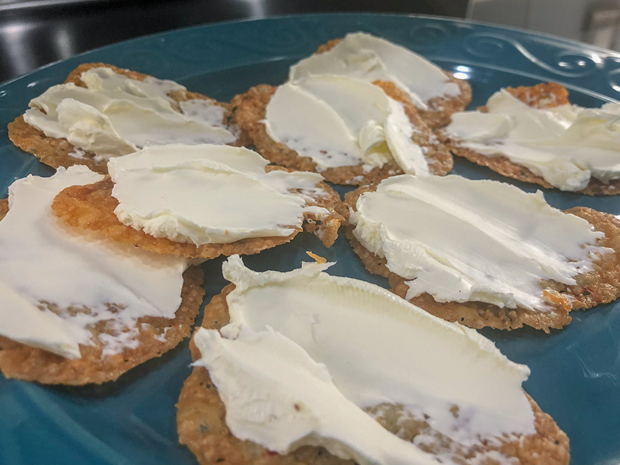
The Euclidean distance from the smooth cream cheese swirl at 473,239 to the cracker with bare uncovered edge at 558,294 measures 2cm.
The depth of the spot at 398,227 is 13cm.
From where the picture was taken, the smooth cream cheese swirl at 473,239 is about 13cm away.
